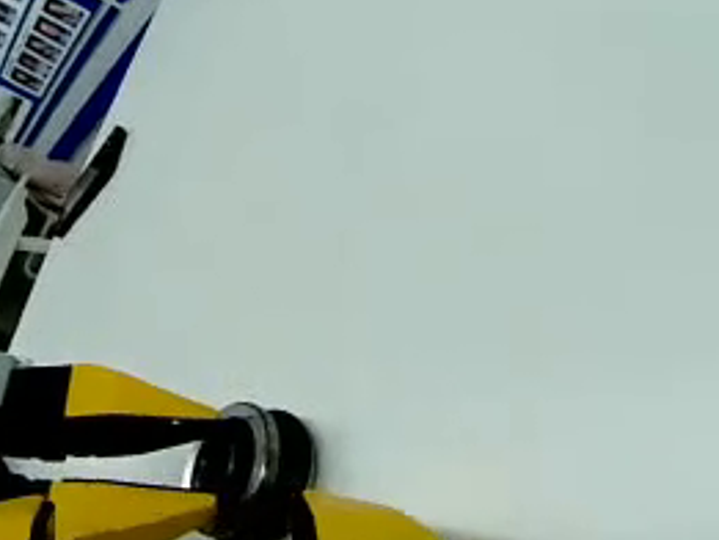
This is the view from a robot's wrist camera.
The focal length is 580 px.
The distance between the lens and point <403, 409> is 14.8 centimeters.
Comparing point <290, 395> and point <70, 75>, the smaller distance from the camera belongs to point <290, 395>.
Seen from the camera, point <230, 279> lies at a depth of 25.3 centimeters.
